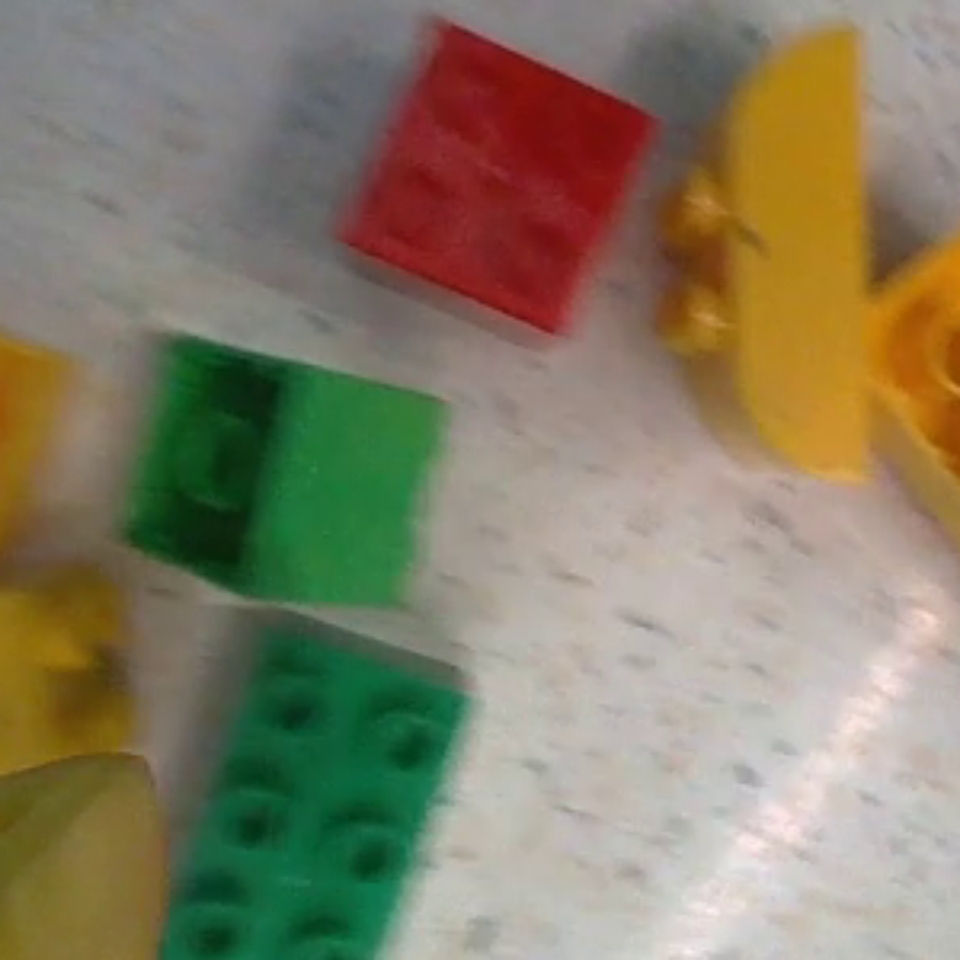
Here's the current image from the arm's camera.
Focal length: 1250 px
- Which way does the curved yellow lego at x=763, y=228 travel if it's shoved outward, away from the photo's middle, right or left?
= right
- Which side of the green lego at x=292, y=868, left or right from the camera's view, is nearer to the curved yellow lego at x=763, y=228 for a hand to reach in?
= right
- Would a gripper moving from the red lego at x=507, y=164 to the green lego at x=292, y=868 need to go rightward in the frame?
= no
